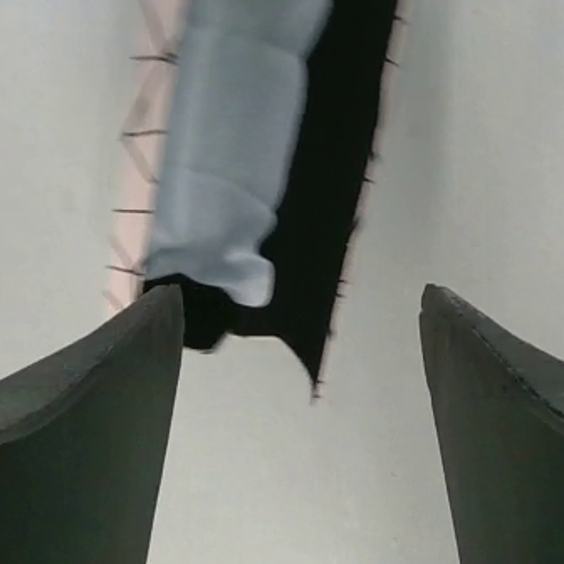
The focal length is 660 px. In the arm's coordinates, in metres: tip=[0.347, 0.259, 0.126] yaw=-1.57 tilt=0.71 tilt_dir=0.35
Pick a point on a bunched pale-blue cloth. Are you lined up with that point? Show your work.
Bunched pale-blue cloth: at (239, 140)
Where the gripper would land if lowered vertically: (385, 204)
Gap right in the picture ≈ -0.057 m
Gap up in the picture ≈ 0.024 m
Picture right, in the arm's axes = (cos(yaw), sin(yaw)) = (cos(-1.57), sin(-1.57)) = (0.001, -1.000)
Picture up, in the arm's axes = (-sin(yaw), cos(yaw)) = (1.000, 0.001)
Move = gap right * picture right + gap up * picture up = -0.057 * (0.001, -1.000) + 0.024 * (1.000, 0.001) = (0.024, 0.057) m
New position = tip + move = (0.347, 0.259) + (0.024, 0.057) = (0.371, 0.316) m
Length of the move = sqrt(0.024^2 + 0.057^2) = 0.062 m
Lined up (within 0.02 m)? 0.062 >= 0.02, so no
